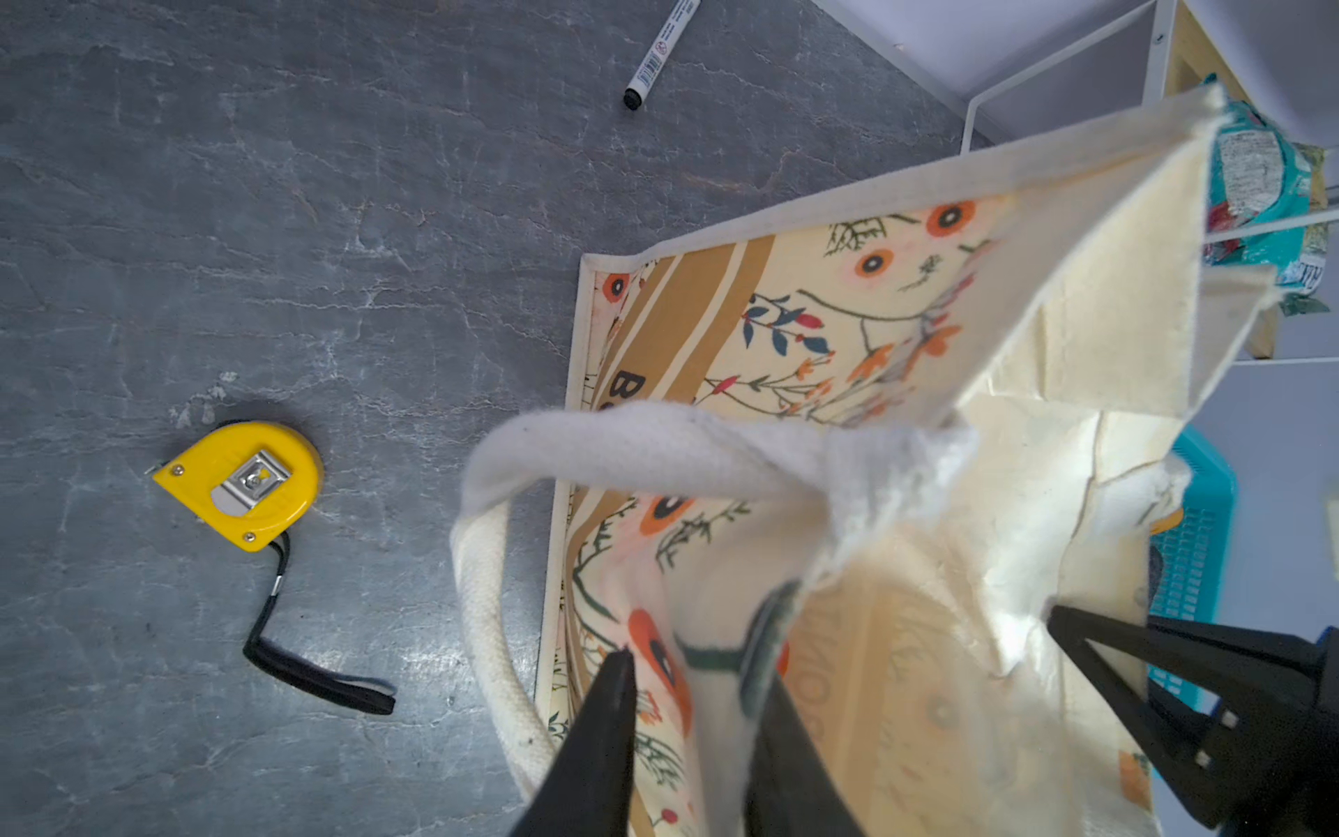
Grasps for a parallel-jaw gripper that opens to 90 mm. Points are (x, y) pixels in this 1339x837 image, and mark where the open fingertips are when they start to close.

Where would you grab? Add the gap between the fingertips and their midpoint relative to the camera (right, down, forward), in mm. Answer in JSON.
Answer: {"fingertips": [[240, 567], [275, 399]], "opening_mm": 89, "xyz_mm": [-234, 36, 262]}

